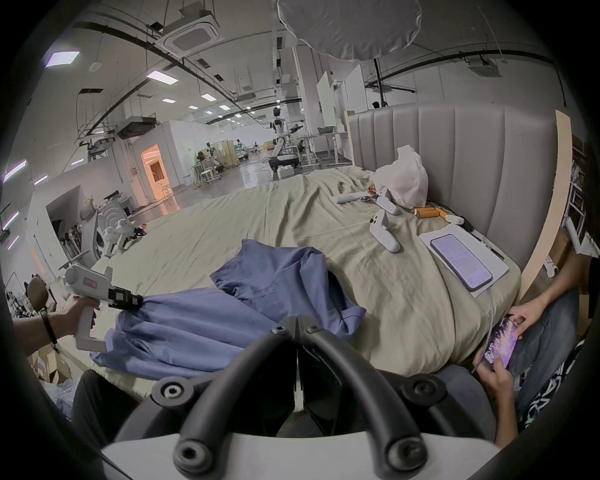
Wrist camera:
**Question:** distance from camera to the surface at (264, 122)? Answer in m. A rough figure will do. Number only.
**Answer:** 6.0

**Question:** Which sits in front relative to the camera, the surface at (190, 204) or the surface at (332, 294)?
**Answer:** surface at (332, 294)

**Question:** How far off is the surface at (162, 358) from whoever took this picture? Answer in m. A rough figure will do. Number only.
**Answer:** 0.2

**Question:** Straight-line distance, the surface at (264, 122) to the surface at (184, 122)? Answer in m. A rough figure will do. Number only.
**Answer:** 3.4

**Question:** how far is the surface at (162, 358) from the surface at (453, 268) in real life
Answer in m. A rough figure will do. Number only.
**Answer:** 0.6

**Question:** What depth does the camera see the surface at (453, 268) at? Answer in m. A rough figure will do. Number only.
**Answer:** 0.3

